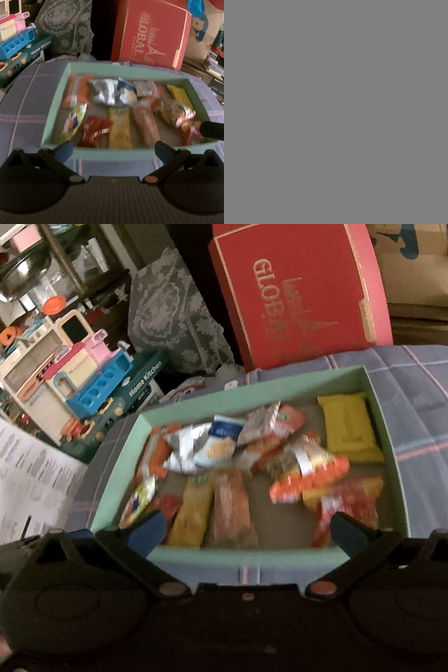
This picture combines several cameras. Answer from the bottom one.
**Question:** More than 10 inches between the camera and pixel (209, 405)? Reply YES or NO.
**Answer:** YES.

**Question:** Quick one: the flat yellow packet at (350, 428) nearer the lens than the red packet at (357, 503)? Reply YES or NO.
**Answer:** NO.

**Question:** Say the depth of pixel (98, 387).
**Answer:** Approximately 32.8 inches.

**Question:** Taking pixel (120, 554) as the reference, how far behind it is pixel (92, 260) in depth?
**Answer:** Approximately 32.1 inches.

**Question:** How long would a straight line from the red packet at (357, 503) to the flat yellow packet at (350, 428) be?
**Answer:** Approximately 4.2 inches.

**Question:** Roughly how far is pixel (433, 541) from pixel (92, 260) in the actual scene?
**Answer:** Approximately 57.6 inches.

